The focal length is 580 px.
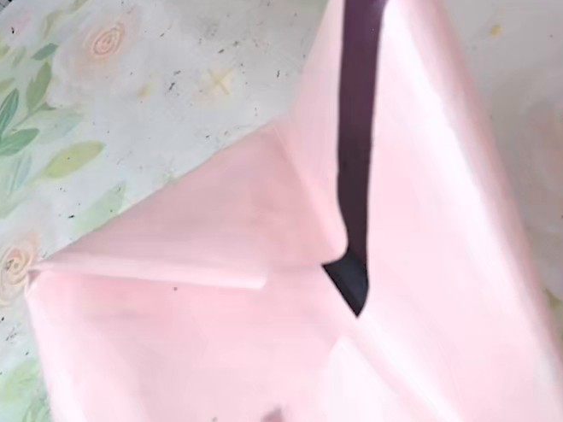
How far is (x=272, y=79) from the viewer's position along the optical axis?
35.6 centimetres

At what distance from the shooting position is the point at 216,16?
41.4 cm

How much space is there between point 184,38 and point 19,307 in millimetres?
200

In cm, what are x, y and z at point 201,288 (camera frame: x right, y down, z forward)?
(-1.7, 1.6, 13.0)

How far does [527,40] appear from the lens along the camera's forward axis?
277 millimetres

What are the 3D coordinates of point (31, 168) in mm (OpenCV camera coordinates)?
(-180, -29, 442)

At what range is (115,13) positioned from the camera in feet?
1.579

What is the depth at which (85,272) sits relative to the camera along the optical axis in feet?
0.456

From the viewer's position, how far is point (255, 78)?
364mm

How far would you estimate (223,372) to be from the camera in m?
0.122

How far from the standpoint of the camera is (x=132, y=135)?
39.9cm

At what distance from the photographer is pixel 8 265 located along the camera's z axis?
1.323ft

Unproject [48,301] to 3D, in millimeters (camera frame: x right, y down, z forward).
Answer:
(-53, 19, 140)
